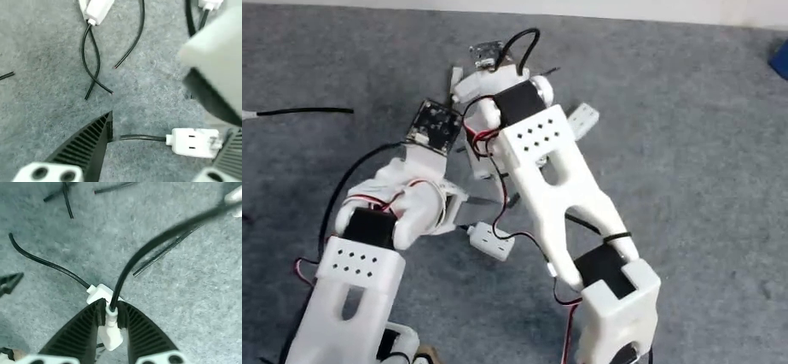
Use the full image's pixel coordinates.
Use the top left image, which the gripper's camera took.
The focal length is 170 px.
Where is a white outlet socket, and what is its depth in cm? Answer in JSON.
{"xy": [193, 142], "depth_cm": 17.8}
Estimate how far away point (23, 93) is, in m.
0.25
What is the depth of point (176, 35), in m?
0.23
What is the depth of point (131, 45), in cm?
24.1
